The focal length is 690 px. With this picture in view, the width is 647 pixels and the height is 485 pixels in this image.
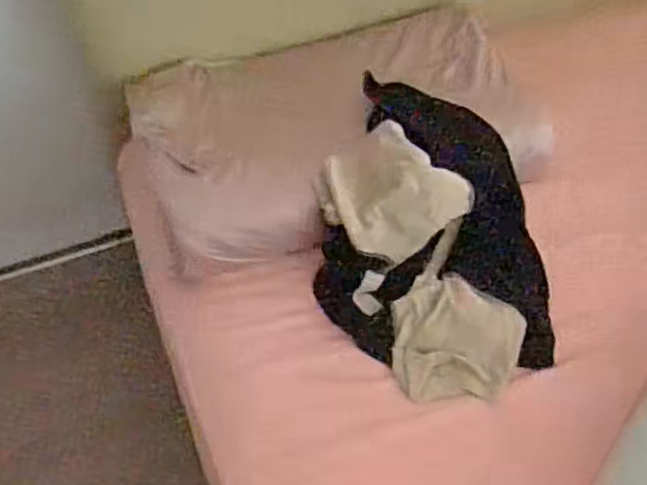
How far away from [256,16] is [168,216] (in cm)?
55.2

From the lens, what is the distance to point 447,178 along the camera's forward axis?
0.927 metres

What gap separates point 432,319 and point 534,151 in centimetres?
30.6

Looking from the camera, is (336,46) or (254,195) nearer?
(254,195)

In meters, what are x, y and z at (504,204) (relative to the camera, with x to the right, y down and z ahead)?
(0.255, -0.054, 1.003)

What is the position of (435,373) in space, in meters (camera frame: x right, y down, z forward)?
(0.142, 0.167, 0.899)

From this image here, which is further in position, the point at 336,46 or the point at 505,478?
the point at 336,46

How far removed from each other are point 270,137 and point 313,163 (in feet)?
0.259

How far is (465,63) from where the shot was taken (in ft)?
3.542

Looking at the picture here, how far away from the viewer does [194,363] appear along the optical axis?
933 millimetres

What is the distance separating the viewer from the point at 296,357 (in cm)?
94.7

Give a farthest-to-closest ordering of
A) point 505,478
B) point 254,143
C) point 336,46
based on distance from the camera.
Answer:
point 336,46
point 254,143
point 505,478

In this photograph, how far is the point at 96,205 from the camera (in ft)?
4.082

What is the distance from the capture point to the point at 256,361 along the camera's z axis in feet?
3.103

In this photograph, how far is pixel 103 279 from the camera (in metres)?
0.998

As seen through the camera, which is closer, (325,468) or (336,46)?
(325,468)

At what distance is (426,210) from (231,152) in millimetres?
273

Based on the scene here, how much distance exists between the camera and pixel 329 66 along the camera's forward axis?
3.529 ft

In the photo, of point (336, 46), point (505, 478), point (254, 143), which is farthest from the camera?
point (336, 46)

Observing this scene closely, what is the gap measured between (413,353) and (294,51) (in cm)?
51.3

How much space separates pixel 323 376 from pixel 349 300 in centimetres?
10.8

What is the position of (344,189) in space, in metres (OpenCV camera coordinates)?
(0.026, -0.069, 0.908)

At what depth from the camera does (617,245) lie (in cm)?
109.1
